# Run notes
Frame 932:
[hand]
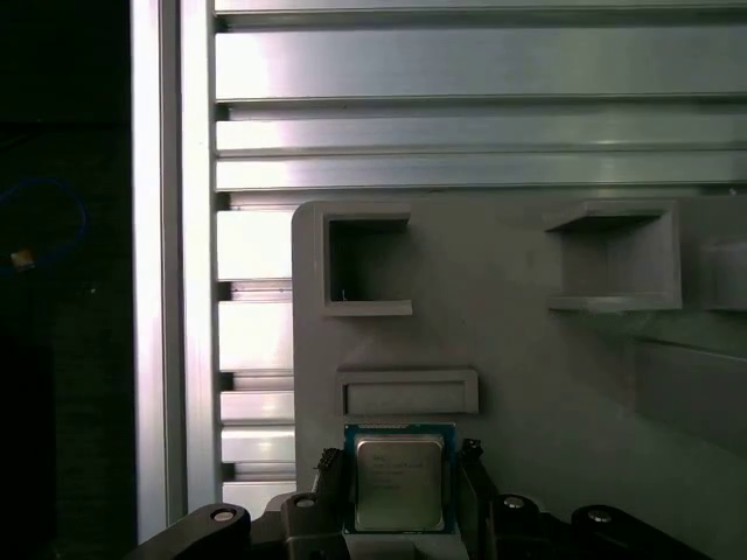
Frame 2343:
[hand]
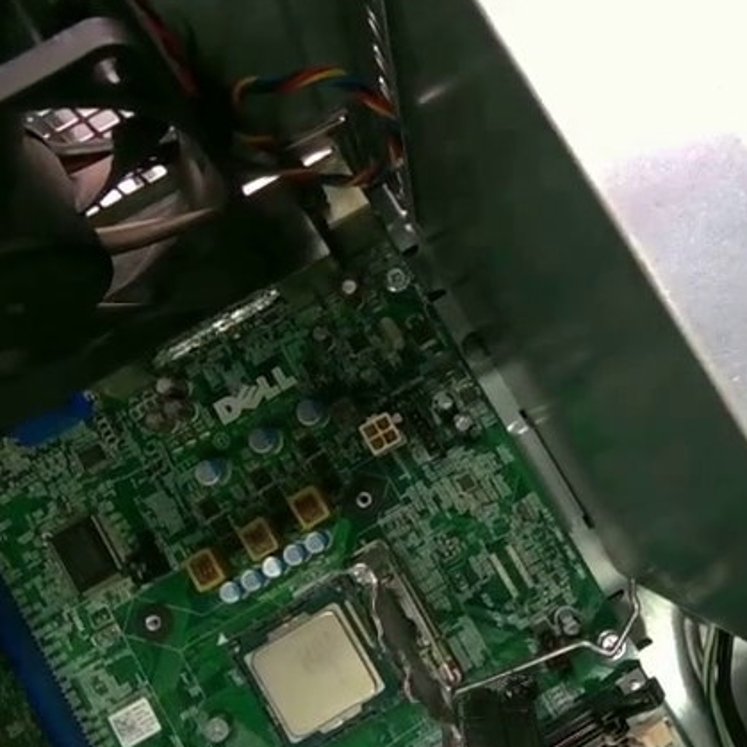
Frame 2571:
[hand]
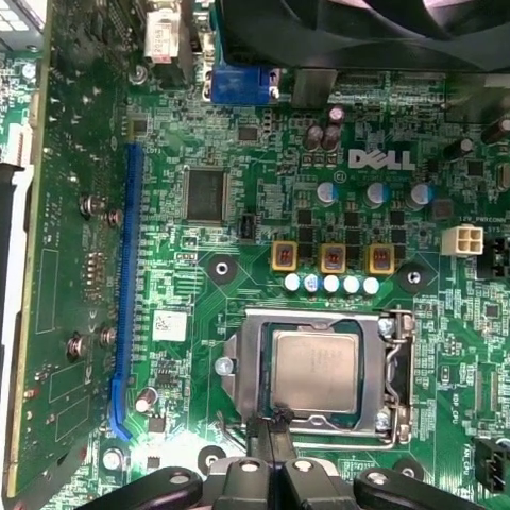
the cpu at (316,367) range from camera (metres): 0.158
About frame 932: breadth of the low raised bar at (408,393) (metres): 0.018
